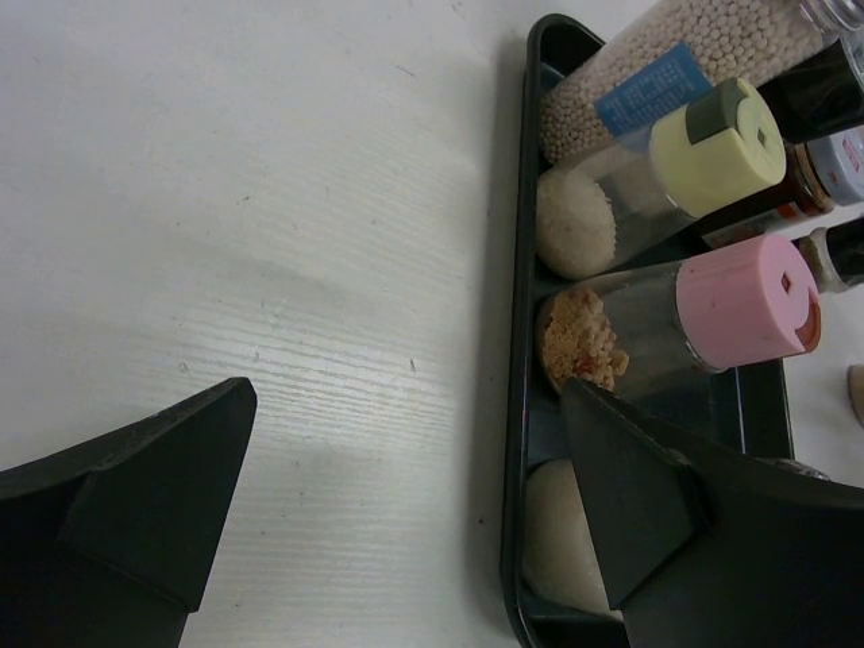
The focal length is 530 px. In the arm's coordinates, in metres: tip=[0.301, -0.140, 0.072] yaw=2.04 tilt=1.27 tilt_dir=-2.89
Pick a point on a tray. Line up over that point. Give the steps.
Tray: at (736, 408)
Spot straight below the gripper: (318, 418)
Error right in the image ≈ 0.302 m
Error up in the image ≈ 0.032 m
Image right, in the arm's axes = (cos(yaw), sin(yaw)) = (cos(2.04), sin(2.04)) = (-0.452, 0.892)
Image up, in the arm's axes = (-sin(yaw), cos(yaw)) = (-0.892, -0.452)
Move = error right × image right + error up × image up = 0.302 × (-0.452, 0.892) + 0.032 × (-0.892, -0.452) = (-0.165, 0.255) m
Target = tip + move = (0.301, -0.140) + (-0.165, 0.255) = (0.136, 0.115) m
Distance to move = √((-0.165)² + 0.255²) = 0.304 m
Lined up before moving (within 0.02 m)? 0.304 ≥ 0.02, so no
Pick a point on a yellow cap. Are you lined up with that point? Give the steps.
Yellow cap: at (718, 154)
Spot straight below the gripper: (318, 418)
Error right in the image ≈ 0.114 m
Error up in the image ≈ 0.098 m
Image right, in the arm's axes = (cos(yaw), sin(yaw)) = (cos(2.04), sin(2.04)) = (-0.452, 0.892)
Image up, in the arm's axes = (-sin(yaw), cos(yaw)) = (-0.892, -0.452)
Move = error right × image right + error up × image up = 0.114 × (-0.452, 0.892) + 0.098 × (-0.892, -0.452) = (-0.139, 0.057) m
Target = tip + move = (0.301, -0.140) + (-0.139, 0.057) = (0.162, -0.083) m
Distance to move = √((-0.139)² + 0.057²) = 0.150 m
Lined up (within 0.02 m)? 0.150 ≥ 0.02, so no
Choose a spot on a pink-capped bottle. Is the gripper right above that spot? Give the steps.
Pink-capped bottle: at (631, 331)
Spot straight below the gripper: (318, 418)
Error right in the image ≈ 0.115 m
Error up in the image ≈ 0.039 m
Image right, in the arm's axes = (cos(yaw), sin(yaw)) = (cos(2.04), sin(2.04)) = (-0.452, 0.892)
Image up, in the arm's axes = (-sin(yaw), cos(yaw)) = (-0.892, -0.452)
Move = error right × image right + error up × image up = 0.115 × (-0.452, 0.892) + 0.039 × (-0.892, -0.452) = (-0.087, 0.085) m
Target = tip + move = (0.301, -0.140) + (-0.087, 0.085) = (0.214, -0.055) m
Distance to move = √((-0.087)² + 0.085²) = 0.122 m
Lined up (within 0.02 m)? 0.122 ≥ 0.02, so no
